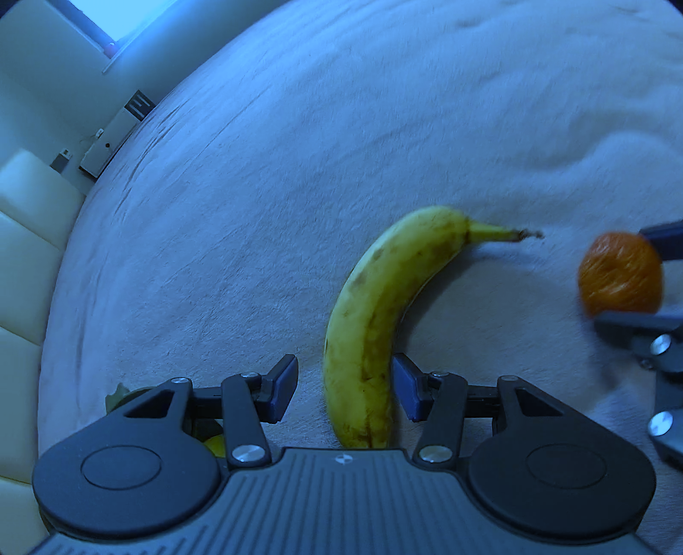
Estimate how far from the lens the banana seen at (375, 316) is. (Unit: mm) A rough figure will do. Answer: 148mm
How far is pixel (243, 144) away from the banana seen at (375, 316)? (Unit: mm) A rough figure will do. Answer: 347mm
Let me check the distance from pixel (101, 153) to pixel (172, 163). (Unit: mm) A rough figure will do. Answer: 1437mm
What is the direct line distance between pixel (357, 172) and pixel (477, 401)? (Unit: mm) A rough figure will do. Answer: 210mm
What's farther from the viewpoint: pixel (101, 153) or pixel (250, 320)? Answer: pixel (101, 153)
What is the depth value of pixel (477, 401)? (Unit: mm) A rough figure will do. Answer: 89mm
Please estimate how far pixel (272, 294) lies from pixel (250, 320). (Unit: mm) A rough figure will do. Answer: 27mm
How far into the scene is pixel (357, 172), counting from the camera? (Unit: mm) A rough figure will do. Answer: 251mm
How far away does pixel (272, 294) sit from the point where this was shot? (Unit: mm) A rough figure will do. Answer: 241mm
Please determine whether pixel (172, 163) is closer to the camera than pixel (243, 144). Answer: no
